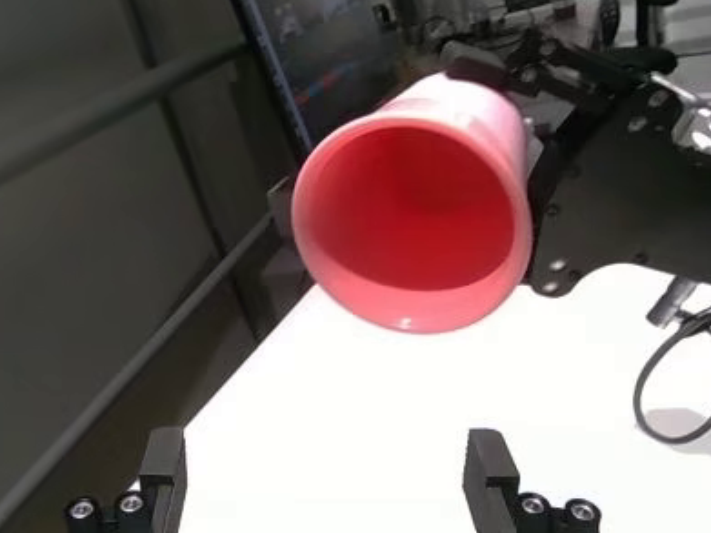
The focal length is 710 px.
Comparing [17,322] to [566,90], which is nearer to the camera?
[566,90]

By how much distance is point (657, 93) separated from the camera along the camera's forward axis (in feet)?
0.813

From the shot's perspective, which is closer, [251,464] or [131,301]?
[251,464]

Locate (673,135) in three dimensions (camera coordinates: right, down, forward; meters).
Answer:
(0.119, -0.049, 0.278)

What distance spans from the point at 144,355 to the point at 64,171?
37.1cm

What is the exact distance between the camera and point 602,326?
599 millimetres

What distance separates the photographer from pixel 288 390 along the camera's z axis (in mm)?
631

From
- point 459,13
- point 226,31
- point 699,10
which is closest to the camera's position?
point 226,31

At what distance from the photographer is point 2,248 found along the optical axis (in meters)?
1.032

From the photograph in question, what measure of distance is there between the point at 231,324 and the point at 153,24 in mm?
694

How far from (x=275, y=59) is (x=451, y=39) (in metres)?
1.327

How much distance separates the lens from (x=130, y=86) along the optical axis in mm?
1051

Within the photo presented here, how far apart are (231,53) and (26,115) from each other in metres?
0.425

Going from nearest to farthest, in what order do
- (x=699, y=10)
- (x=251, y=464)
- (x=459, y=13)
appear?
(x=251, y=464) → (x=459, y=13) → (x=699, y=10)

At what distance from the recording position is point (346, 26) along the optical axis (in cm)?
144.2

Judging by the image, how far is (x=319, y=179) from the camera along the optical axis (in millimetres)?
216

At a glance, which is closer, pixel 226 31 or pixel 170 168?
pixel 170 168

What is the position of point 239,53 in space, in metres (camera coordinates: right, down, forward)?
(-0.235, -0.427, 1.409)

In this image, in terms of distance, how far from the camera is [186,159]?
1.530 m

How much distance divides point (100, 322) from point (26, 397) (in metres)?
0.213

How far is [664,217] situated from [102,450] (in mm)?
1189

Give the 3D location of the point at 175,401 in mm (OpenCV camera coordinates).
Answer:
(-373, 277, 1447)

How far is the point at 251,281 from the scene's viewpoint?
1620 mm
